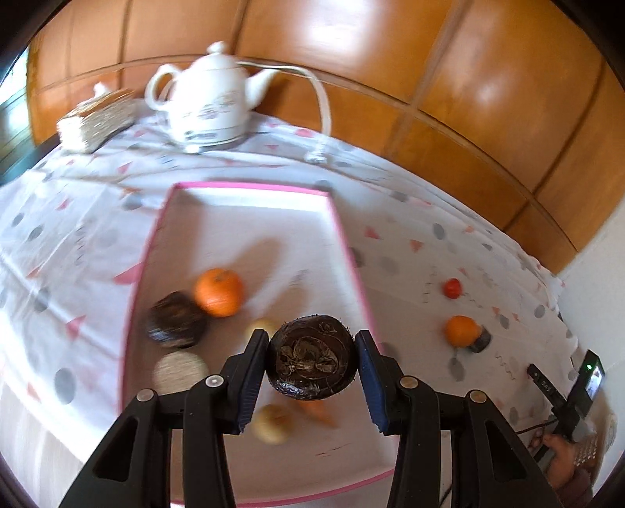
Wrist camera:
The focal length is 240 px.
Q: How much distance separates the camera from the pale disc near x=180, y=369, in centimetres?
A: 12.9 centimeters
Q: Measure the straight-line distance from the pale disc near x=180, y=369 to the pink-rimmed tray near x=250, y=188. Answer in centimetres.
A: 21.1 centimeters
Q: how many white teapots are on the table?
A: just one
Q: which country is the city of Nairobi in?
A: Kenya
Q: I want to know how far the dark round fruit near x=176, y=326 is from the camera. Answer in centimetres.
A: 14.3 centimeters
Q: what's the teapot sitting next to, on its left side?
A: a woven tissue box
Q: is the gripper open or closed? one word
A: closed
